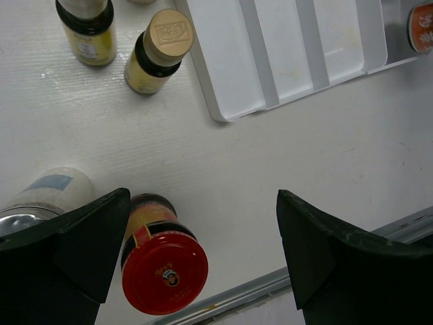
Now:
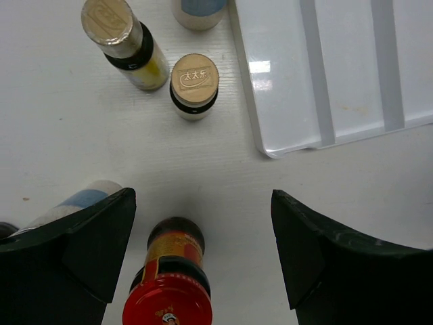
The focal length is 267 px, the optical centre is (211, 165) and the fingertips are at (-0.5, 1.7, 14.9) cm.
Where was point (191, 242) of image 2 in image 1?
[166, 210]
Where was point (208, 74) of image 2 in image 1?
[184, 28]
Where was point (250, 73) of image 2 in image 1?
[200, 42]
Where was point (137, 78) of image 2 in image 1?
[93, 48]
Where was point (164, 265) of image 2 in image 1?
[154, 227]
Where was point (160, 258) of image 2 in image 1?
[147, 224]
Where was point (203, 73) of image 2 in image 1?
[179, 28]
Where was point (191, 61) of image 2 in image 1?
[166, 17]
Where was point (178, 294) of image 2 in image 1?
[175, 249]
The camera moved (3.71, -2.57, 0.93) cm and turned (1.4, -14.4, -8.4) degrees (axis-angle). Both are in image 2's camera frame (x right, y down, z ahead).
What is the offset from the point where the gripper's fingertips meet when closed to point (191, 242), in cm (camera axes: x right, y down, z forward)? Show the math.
Same point in image 1: (166, 210)
Lens distortion: small
Corrected for the turn = (166, 210) rotated by (-1.4, 14.4, 8.4) degrees = (227, 214)
Shift in x = 227 - 191 = 36 px
Pixels from centre = 227 - 211 = 16 px
Depth = (focal length × move right - pixels from centre × move ahead) / shift = (267 × 3.71 - 16 × 0.93) / 36 = (990.57 - 14.88) / 36 = 975.69 / 36 = 27.1 cm
Right of the camera = (x - centre x) × depth / focal length = (191 - 211) × 27.1 / 267 = -2.0 cm
Down from the camera = (y - centre y) × depth / focal length = (242 - 165) × 27.1 / 267 = 7.8 cm
Offset = (right, down, depth) - fingertips = (-2.0, 7.8, 27.1) - (-0.5, 1.7, 14.9) = (-1.5, 6.1, 12.2) cm
Is that point where the fingertips would close? no
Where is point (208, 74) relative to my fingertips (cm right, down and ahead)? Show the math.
Same point in image 1: (184, 28)
Lens distortion: small
Corrected for the turn = (184, 28) rotated by (-1.4, 14.4, 8.4) degrees = (271, 37)
Shift in x = 271 - 208 = 63 px
Pixels from centre = 271 - 211 = 60 px
Depth = (focal length × move right - pixels from centre × move ahead) / shift = (267 × 3.71 - 60 × 0.93) / 63 = (990.57 - 55.8) / 63 = 934.77 / 63 = 14.8 cm
Right of the camera = (x - centre x) × depth / focal length = (208 - 211) × 14.8 / 267 = -0.2 cm
Down from the camera = (y - centre y) × depth / focal length = (74 - 165) × 14.8 / 267 = -5.0 cm
Offset = (right, down, depth) - fingertips = (-0.2, -5.0, 14.8) - (-0.5, 1.7, 14.9) = (0.3, -6.7, -0.1) cm
Is that point where the fingertips would close? no
